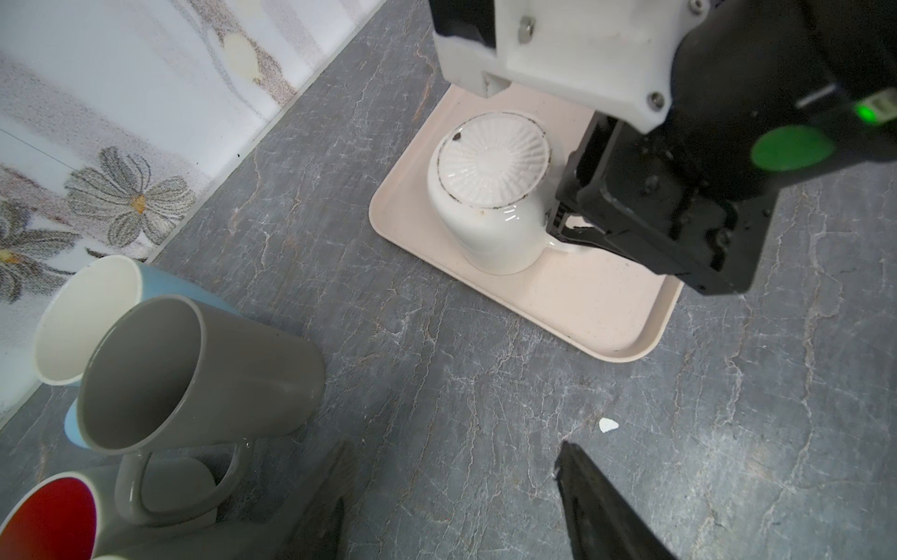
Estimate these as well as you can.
Centering the tool tip on the beige tray at <590, 296> calls for a sideways translation of 0.105 meters to the right.
In the gripper's forward direction, the gap from the tips to the beige tray at <590, 296> measures 0.151 meters.
Distance from the fingertips to the grey mug at <197, 401>: 0.160 meters.
